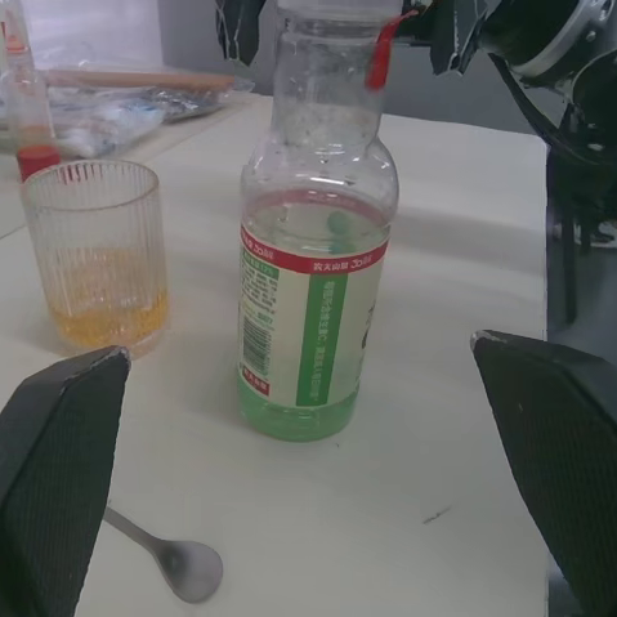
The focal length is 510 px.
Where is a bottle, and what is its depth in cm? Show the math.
Position in the image: (320, 180)
Endpoints: (243, 219), (391, 222)
Apparent size = √((391 - 243)² + (222 - 219)²) = 148 px
Actual size ≈ 5.8 cm
Distance from the camera = focal length × actual size / apparent size = 510 × 5.8 / 148 = 20.0 cm
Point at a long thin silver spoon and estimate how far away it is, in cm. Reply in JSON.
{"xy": [191, 566], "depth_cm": 19.0}
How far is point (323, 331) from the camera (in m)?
0.213
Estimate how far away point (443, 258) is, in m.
0.385
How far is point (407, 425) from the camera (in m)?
0.250
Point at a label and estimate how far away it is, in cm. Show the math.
Position in the image: (304, 316)
Endpoints: (240, 315), (368, 326)
Apparent size = √((368 - 240)² + (326 - 315)²) = 128 px
Actual size ≈ 5.7 cm
Distance from the camera = focal length × actual size / apparent size = 510 × 5.7 / 128 = 22.7 cm
